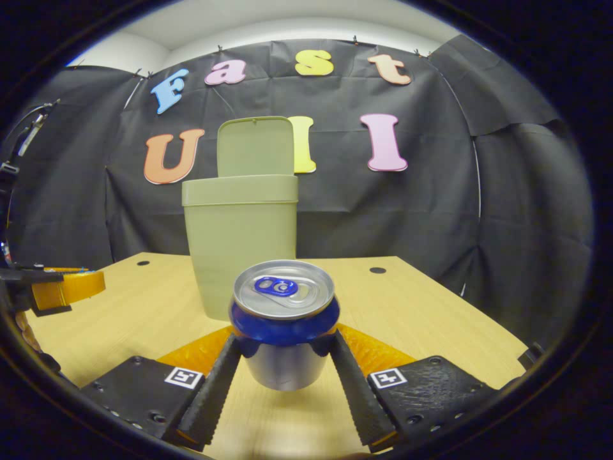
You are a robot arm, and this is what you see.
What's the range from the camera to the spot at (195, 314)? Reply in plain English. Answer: The spot at (195, 314) lies at roughly 35.6 centimeters from the camera.
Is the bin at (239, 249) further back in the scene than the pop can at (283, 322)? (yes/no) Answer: yes
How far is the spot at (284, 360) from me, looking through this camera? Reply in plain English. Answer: The distance from the camera to the spot at (284, 360) is 9.2 centimeters.
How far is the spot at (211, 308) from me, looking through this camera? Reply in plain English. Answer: The spot at (211, 308) is at a depth of 34.6 centimeters.
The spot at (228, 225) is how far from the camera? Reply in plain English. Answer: Seen from the camera, the spot at (228, 225) lies at a depth of 30.9 centimeters.
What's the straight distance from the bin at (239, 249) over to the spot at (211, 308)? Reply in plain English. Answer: As the crow flies, the bin at (239, 249) to the spot at (211, 308) is 16.4 centimeters.
